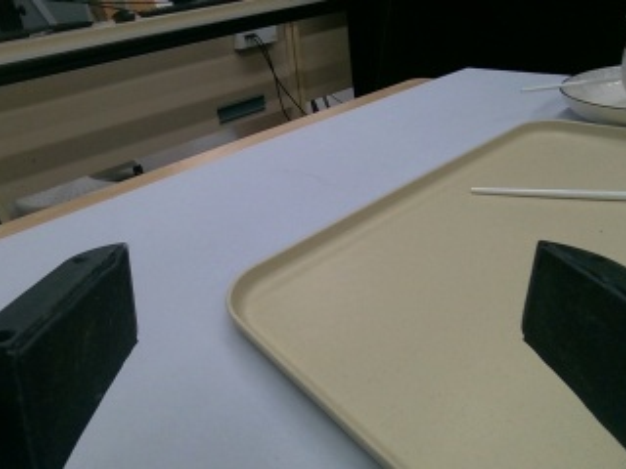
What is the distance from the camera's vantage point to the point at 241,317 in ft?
0.782

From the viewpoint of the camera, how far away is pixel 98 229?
361 mm

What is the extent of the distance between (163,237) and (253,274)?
0.113 meters

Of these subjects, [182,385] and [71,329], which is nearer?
[71,329]

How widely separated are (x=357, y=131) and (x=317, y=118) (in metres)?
0.144

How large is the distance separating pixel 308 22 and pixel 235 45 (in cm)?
29.9

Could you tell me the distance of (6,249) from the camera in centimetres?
34.9

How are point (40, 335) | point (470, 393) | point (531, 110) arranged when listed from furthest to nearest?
1. point (531, 110)
2. point (470, 393)
3. point (40, 335)

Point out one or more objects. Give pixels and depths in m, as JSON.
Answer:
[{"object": "chopstick", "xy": [585, 196], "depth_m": 0.316}]

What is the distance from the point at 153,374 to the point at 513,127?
39.0cm

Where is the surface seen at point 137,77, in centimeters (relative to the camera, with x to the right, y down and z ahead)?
(-54.1, -48.7, 127.1)

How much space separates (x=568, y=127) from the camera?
41.9 cm

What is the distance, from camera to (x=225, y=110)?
1508mm

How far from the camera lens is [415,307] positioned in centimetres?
23.7

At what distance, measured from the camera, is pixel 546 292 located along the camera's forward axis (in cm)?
9.5

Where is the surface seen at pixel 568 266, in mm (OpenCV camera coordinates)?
(51, 6, 89)

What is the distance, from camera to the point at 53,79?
112.9cm

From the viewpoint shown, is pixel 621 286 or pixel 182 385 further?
pixel 182 385
